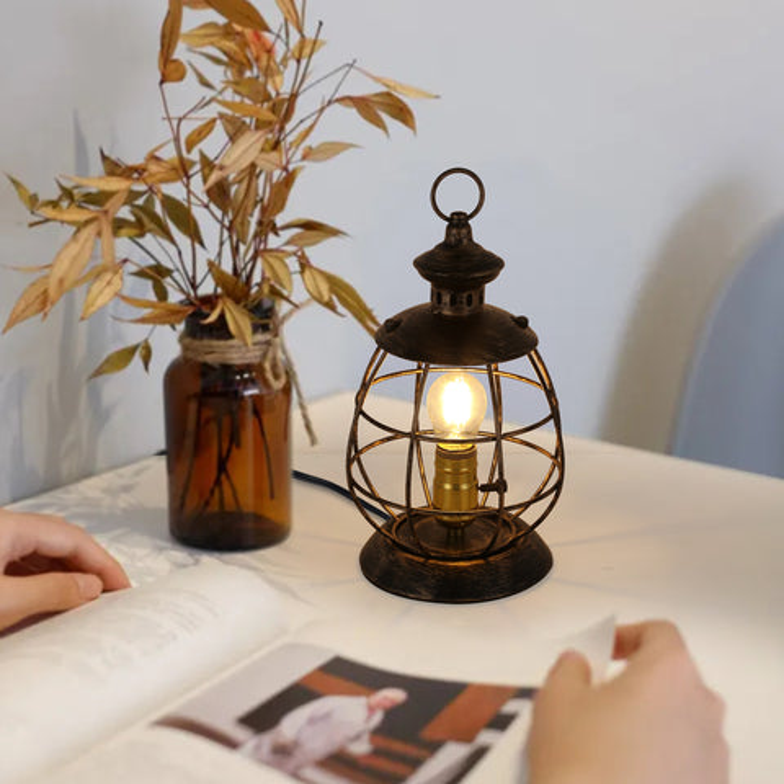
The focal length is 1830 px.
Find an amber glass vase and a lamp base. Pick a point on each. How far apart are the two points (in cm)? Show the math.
Amber glass vase: pixel (227, 440), depth: about 121.4 cm
Lamp base: pixel (454, 572), depth: about 117.0 cm
Offset in the image plane: about 17.1 cm
Depth offset = 121.4 - 117.0 = 4.4 cm
Distance = sqrt(offset in the image plane^2 + depth offset^2) = sqrt(17.1^2 + 4.4^2) = 17.7 cm
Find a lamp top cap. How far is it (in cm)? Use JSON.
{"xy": [458, 247], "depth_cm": 114.7}
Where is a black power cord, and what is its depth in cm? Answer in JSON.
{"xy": [337, 490], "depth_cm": 133.0}
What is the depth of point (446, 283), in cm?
114.1
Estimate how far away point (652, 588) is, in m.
1.181
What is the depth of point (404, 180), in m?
1.595
